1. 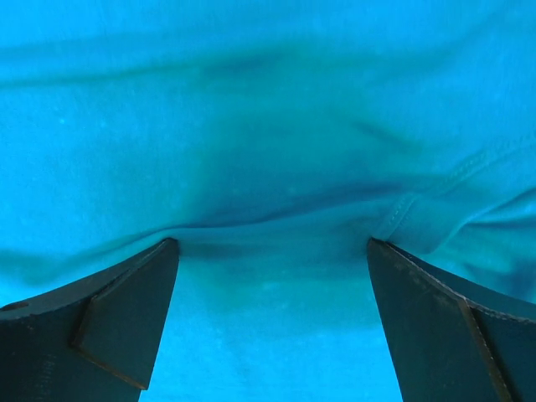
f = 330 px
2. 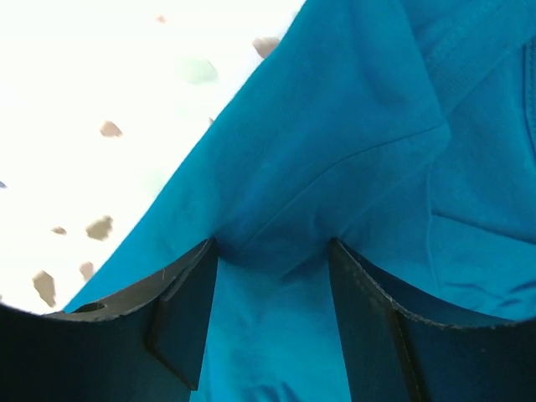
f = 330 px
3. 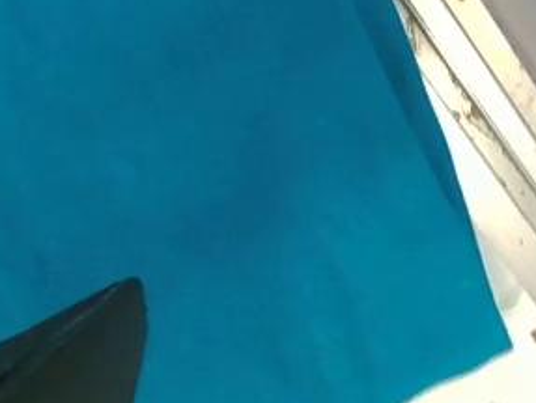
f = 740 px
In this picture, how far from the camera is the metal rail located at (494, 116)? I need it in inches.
9.1 in
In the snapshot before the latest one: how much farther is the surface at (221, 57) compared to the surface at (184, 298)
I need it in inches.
1.3 in
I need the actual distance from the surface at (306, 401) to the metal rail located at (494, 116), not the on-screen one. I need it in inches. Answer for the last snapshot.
4.3 in
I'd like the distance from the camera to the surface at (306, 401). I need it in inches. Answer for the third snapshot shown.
8.9 in
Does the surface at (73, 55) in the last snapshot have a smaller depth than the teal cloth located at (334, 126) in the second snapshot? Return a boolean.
false
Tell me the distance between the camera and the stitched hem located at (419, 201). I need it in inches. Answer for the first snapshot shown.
5.4 in
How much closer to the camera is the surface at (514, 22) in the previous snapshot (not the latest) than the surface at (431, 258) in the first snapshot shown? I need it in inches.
1.5 in
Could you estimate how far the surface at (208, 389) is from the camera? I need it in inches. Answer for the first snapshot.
7.4 in
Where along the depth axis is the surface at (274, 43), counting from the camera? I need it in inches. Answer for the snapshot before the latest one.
4.9 in
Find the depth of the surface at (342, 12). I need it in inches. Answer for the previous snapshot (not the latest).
4.6 in
